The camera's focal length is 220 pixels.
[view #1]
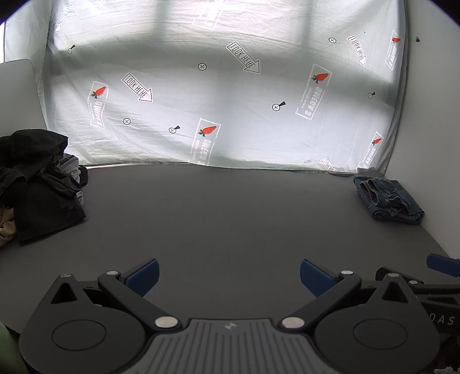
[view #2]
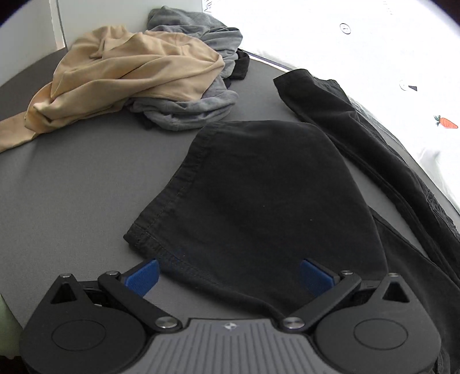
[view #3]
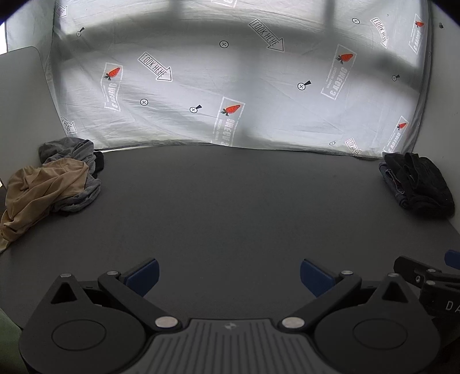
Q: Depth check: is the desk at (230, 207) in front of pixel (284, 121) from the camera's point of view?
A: Yes
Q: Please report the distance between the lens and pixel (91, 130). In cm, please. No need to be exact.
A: 71 cm.
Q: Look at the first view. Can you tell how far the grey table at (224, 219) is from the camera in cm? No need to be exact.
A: Somewhere near 59 cm.
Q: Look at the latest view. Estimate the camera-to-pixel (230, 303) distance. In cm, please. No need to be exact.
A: That's 35 cm.
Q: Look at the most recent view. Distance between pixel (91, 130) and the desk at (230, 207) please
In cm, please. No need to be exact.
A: Around 69 cm, point to point.
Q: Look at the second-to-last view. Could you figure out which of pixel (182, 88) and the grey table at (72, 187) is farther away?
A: Looks like pixel (182, 88).
